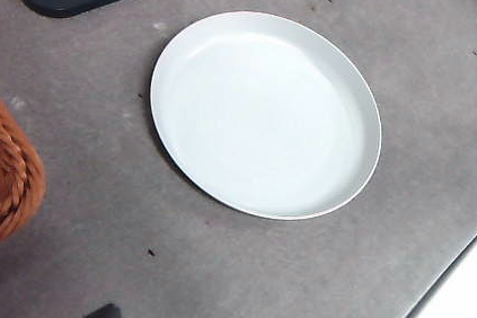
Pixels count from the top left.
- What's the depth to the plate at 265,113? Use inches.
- Approximately 16.4 in.
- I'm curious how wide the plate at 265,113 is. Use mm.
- Just about 190 mm.
